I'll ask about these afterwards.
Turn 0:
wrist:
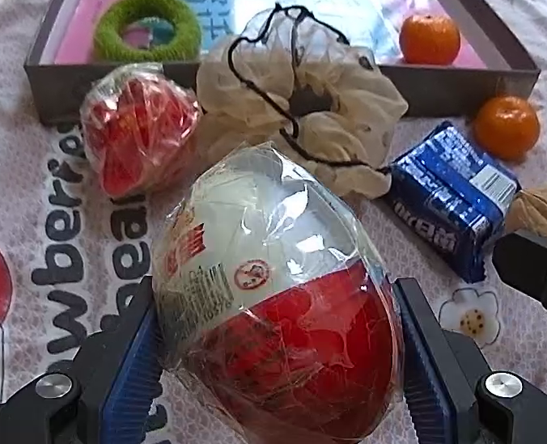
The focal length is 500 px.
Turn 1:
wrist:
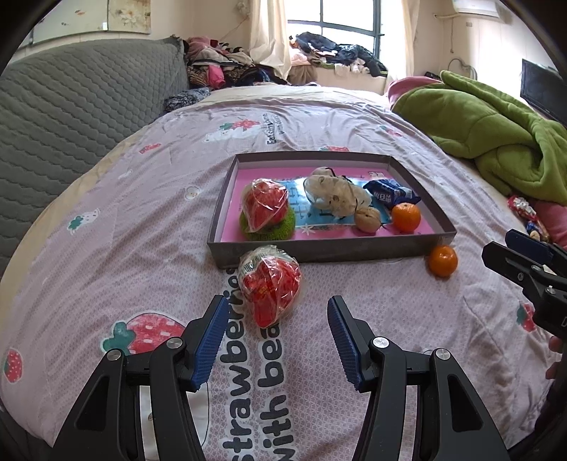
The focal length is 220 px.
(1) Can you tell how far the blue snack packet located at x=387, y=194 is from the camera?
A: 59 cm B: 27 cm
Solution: B: 27 cm
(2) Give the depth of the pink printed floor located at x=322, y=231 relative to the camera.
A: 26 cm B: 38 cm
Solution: A: 26 cm
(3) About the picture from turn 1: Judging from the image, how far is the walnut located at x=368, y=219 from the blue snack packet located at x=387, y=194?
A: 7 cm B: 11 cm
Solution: A: 7 cm
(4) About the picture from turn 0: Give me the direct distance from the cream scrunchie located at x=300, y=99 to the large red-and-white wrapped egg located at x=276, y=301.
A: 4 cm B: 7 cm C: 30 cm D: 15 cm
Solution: D: 15 cm
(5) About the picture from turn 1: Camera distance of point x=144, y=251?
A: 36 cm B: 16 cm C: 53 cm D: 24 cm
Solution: D: 24 cm
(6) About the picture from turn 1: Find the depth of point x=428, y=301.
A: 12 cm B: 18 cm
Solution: B: 18 cm
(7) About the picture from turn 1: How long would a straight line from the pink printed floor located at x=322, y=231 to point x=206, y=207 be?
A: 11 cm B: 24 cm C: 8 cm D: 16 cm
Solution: D: 16 cm
